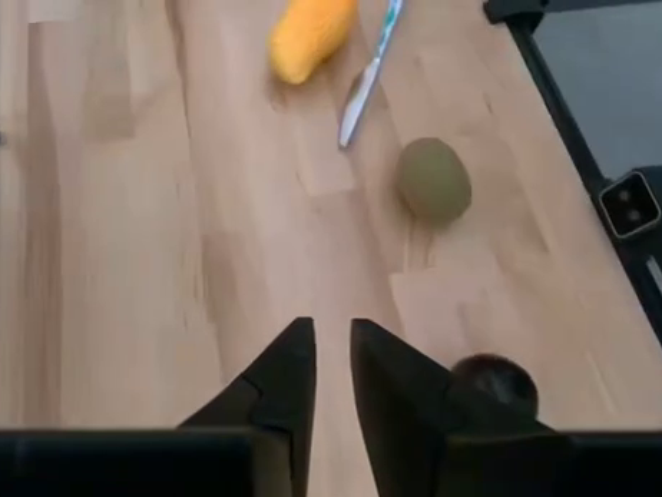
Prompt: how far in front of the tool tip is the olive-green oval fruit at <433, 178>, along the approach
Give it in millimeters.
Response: About 259 millimeters

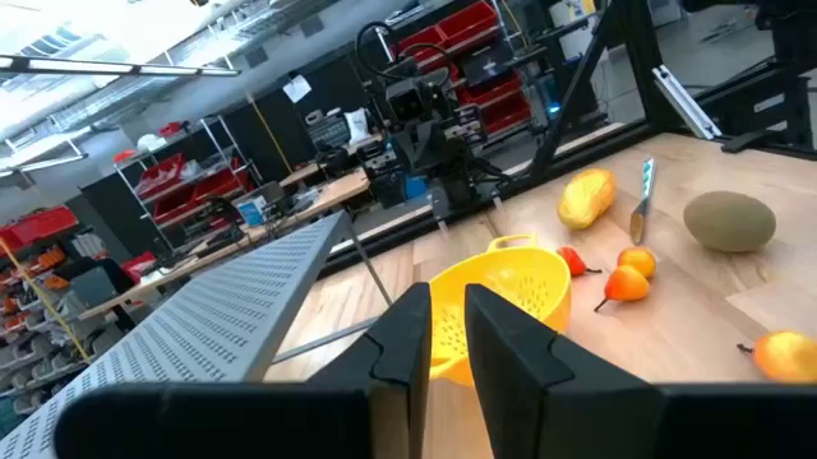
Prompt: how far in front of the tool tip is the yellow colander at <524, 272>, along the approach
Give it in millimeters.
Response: About 257 millimeters

